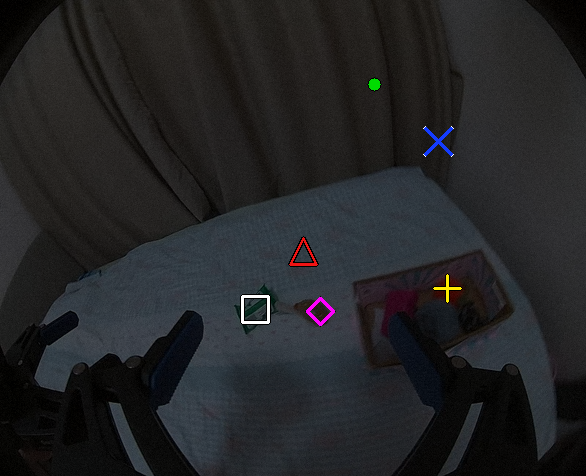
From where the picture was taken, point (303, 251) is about 591 millimetres away.
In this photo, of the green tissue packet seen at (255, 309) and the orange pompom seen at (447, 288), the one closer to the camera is the orange pompom.
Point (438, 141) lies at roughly 650 millimetres from the camera.
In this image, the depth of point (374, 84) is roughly 543 millimetres.
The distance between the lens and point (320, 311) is 447 millimetres.
